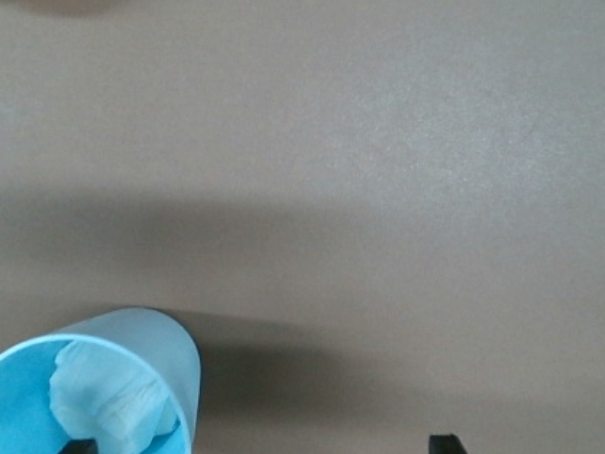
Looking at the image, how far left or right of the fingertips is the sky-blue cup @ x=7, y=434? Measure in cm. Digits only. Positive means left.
10.1

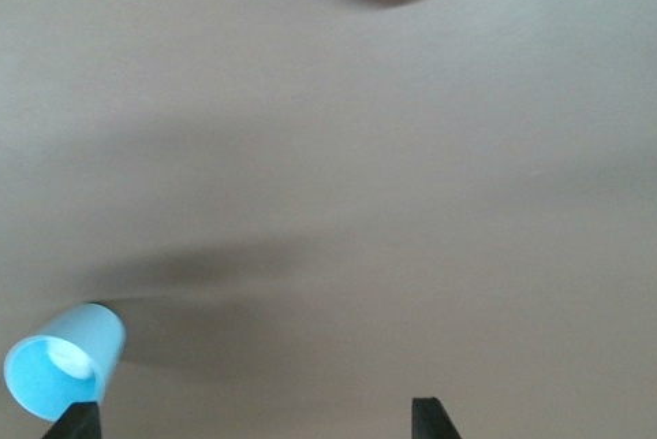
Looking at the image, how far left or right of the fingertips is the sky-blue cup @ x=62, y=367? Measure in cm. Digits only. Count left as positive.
18.8

